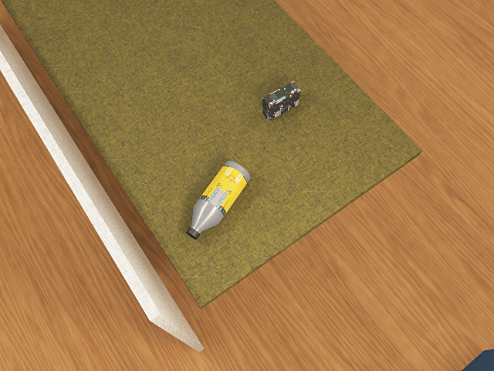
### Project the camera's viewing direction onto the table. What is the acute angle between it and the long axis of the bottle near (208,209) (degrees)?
Approximately 32 deg.

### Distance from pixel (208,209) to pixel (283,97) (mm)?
Approximately 348 mm.

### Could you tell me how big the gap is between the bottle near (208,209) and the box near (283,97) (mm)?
Approximately 176 mm.

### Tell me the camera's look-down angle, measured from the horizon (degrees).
Approximately 66 deg.

